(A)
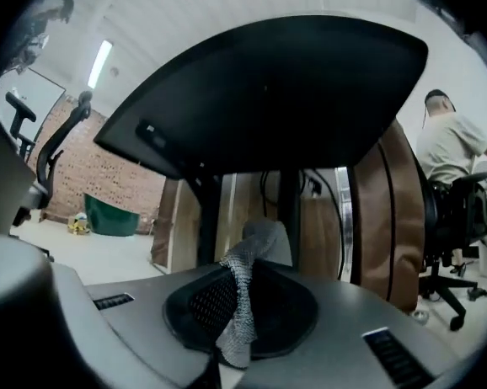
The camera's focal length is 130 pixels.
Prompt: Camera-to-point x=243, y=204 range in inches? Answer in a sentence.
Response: That's 18.1 inches.

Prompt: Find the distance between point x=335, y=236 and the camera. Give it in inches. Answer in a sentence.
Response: I'd estimate 11.4 inches.

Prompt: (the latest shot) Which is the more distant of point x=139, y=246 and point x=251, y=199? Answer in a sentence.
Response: Point x=139, y=246 sits farther back.

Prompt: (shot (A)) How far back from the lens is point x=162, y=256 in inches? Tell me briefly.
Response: 27.4 inches or so.

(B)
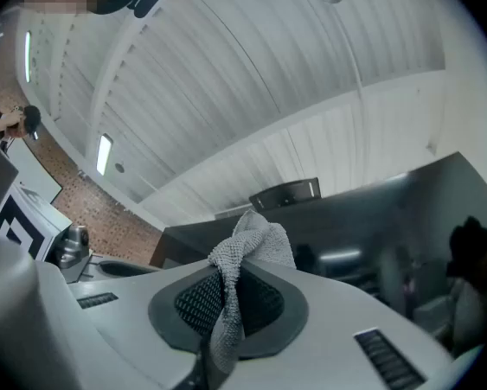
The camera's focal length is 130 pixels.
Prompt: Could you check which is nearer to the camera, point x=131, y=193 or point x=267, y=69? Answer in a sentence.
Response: Point x=267, y=69 is in front.

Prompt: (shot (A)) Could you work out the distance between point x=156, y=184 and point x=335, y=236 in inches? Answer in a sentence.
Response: That's roughly 171.6 inches.

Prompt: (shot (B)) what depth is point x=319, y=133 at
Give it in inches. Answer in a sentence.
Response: I'd say 55.0 inches.

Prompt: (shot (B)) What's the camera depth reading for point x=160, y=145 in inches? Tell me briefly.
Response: 69.5 inches from the camera.

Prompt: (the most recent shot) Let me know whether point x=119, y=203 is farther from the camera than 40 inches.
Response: yes

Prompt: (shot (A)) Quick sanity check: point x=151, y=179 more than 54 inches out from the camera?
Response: yes

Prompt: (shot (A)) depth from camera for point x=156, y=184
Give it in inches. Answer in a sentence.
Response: Its depth is about 136.7 inches.

